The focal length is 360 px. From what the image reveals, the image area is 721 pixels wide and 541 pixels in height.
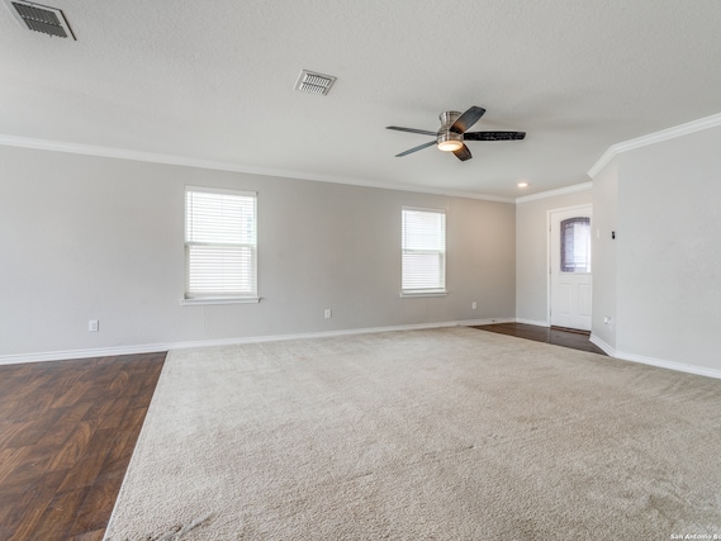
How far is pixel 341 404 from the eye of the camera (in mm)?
2795

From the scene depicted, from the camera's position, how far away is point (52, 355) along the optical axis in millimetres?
4334

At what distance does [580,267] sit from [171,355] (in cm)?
629

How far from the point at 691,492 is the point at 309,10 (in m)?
3.09

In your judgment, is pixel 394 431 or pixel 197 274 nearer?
pixel 394 431

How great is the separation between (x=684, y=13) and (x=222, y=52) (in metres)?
2.79

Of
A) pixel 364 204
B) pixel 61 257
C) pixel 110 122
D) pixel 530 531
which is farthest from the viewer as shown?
pixel 364 204

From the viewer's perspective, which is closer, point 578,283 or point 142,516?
point 142,516

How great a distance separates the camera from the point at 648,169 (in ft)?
12.9

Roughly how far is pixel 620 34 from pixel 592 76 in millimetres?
508

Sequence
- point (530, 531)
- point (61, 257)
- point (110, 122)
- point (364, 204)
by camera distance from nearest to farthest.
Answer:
point (530, 531) < point (110, 122) < point (61, 257) < point (364, 204)

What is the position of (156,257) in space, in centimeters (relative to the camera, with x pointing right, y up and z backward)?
(-260, 16, -476)

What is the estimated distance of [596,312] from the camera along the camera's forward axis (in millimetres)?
5078

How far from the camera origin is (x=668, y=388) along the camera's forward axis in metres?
3.05

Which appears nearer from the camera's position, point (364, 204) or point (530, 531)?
point (530, 531)

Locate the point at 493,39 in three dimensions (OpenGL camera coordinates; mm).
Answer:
(838, 1447, -2255)

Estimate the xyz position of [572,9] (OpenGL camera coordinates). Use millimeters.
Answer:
(1177, 1448, -1978)

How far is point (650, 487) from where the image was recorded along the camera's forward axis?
5.43 feet

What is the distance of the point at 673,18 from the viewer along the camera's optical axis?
6.62 feet

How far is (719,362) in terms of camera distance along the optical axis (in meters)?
3.34

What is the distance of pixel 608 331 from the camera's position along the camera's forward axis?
14.6 ft

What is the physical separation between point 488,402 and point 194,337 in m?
3.85

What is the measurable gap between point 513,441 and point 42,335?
5046mm
